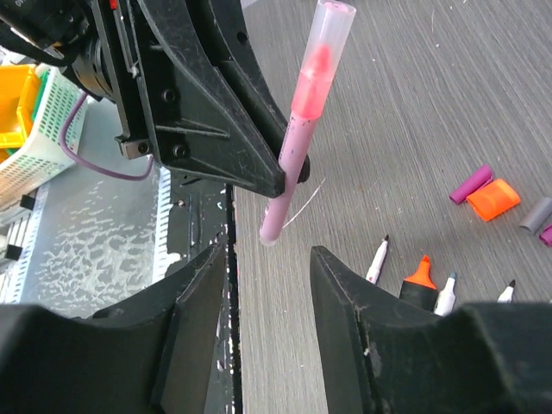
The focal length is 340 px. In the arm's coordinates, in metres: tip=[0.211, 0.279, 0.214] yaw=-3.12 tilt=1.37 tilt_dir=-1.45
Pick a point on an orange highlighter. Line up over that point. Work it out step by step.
Orange highlighter: at (418, 291)
Spot straight below the gripper: (368, 320)
Offset right in the picture ≈ 0.049 m
Offset up in the picture ≈ 0.017 m
Picture right, in the arm's axes = (cos(yaw), sin(yaw)) = (cos(-3.12), sin(-3.12)) = (-1.000, -0.022)
Picture up, in the arm's axes = (-sin(yaw), cos(yaw)) = (0.022, -1.000)
Move = offset right · picture right + offset up · picture up = 0.049 · (-1.000, -0.022) + 0.017 · (0.022, -1.000) = (-0.049, -0.018) m
New position = tip + move = (0.211, 0.279) + (-0.049, -0.018) = (0.162, 0.261) m
Distance to move = √((-0.049)² + (-0.018)²) = 0.052 m
Lined up to begin with (within 0.02 m)? 0.052 ≥ 0.02, so no
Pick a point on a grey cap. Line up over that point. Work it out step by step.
Grey cap: at (541, 211)
Spot straight below the gripper: (368, 320)
Offset right in the picture ≈ 0.152 m
Offset up in the picture ≈ 0.069 m
Picture right, in the arm's axes = (cos(yaw), sin(yaw)) = (cos(-3.12), sin(-3.12)) = (-1.000, -0.022)
Picture up, in the arm's axes = (-sin(yaw), cos(yaw)) = (0.022, -1.000)
Move = offset right · picture right + offset up · picture up = 0.152 · (-1.000, -0.022) + 0.069 · (0.022, -1.000) = (-0.150, -0.072) m
New position = tip + move = (0.211, 0.279) + (-0.150, -0.072) = (0.061, 0.207) m
Distance to move = √((-0.150)² + (-0.072)²) = 0.166 m
Lined up to begin with (within 0.02 m)? 0.166 ≥ 0.02, so no
